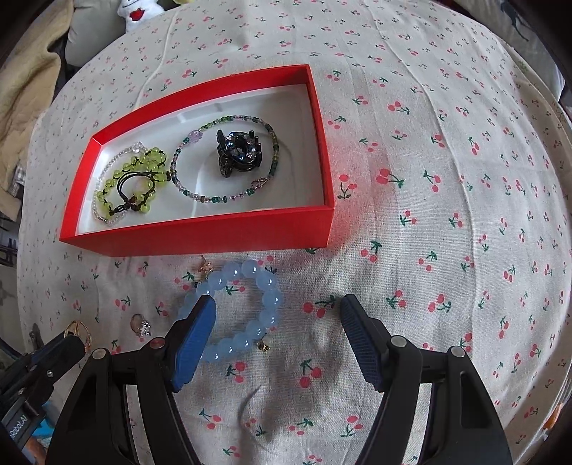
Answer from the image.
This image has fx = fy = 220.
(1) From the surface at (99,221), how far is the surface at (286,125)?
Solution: about 5.6in
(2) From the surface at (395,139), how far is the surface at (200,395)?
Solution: about 8.9in
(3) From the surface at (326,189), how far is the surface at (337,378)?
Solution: about 4.0in
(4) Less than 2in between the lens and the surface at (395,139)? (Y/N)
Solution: N
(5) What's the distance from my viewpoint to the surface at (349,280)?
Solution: about 4.6in
